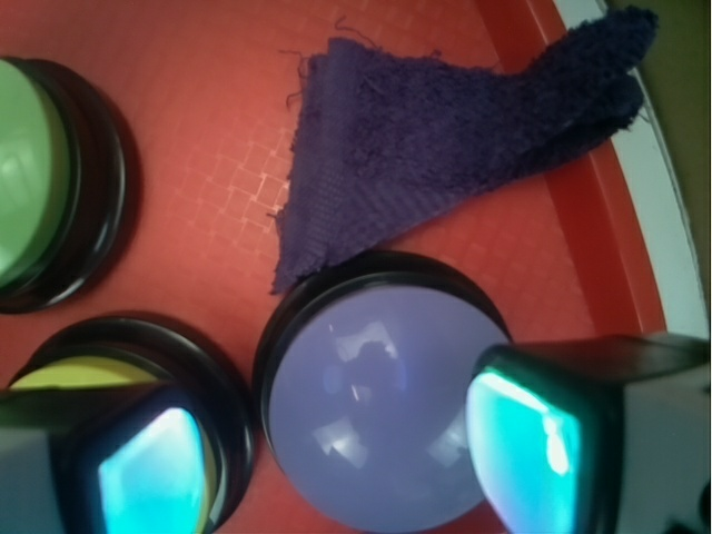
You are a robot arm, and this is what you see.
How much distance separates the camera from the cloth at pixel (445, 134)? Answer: Roughly 10.8 centimeters
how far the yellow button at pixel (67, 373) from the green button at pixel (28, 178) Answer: Roughly 5.2 centimeters
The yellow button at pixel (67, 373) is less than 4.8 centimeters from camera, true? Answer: No
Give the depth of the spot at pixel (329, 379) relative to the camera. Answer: Roughly 9.3 centimeters
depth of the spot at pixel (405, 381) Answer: Roughly 9.3 centimeters
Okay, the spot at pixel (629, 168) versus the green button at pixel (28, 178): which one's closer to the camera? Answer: The green button at pixel (28, 178)
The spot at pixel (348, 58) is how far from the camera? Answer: Roughly 10.3 centimeters
